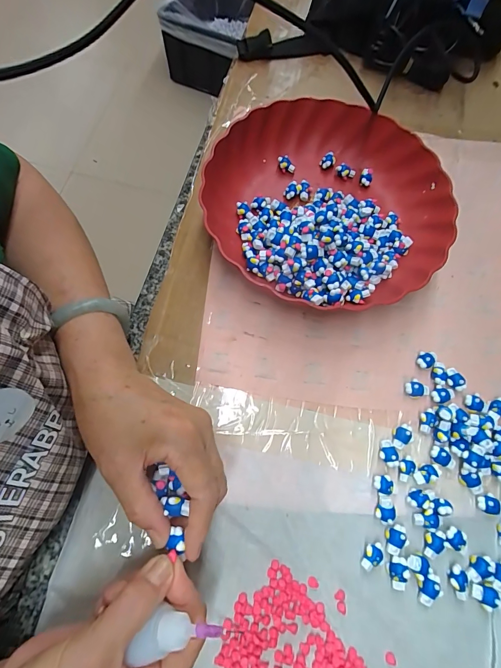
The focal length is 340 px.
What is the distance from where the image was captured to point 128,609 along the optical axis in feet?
0.605

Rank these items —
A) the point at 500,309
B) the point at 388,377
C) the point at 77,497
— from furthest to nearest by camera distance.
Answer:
the point at 500,309, the point at 388,377, the point at 77,497

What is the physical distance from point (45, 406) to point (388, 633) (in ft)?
0.956

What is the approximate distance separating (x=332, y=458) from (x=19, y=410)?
0.767 feet

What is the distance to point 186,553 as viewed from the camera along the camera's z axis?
0.703 feet

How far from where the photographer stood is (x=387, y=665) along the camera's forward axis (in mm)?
243

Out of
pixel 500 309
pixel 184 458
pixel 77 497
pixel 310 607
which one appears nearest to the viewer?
pixel 184 458

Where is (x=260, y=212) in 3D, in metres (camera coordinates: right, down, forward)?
(0.011, -0.129, 0.357)

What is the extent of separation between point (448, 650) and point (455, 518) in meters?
0.088

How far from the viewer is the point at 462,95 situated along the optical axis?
431 millimetres

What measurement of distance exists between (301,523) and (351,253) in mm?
241

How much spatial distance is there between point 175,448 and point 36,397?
90mm

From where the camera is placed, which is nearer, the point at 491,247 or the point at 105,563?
the point at 105,563

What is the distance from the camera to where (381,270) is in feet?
1.089

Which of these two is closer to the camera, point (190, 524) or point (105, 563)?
point (190, 524)

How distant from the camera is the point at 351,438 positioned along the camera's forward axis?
11.63 inches

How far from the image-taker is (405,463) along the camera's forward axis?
28.1 cm

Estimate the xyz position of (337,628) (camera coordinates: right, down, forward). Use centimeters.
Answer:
(6.4, 21.5, 24.7)

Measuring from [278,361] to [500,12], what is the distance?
0.585 m

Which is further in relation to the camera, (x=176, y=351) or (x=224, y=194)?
(x=224, y=194)

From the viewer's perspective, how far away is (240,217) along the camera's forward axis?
357 mm

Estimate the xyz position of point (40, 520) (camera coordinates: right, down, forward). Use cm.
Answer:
(-13.4, 11.9, 21.5)

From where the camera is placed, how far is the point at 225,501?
10.62 inches
